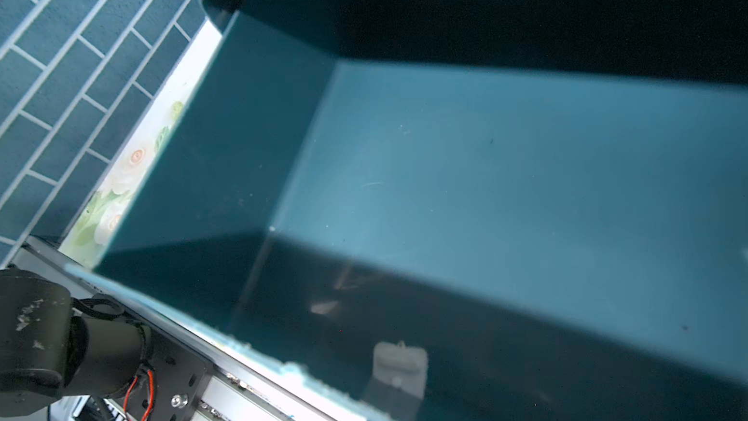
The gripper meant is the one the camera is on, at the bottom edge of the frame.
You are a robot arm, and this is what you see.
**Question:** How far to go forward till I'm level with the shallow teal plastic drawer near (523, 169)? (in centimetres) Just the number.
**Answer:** 5.3

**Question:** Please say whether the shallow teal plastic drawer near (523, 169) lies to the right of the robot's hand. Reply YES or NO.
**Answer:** YES

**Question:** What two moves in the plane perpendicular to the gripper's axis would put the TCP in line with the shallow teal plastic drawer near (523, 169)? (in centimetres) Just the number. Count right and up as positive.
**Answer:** (4.8, 5.2)

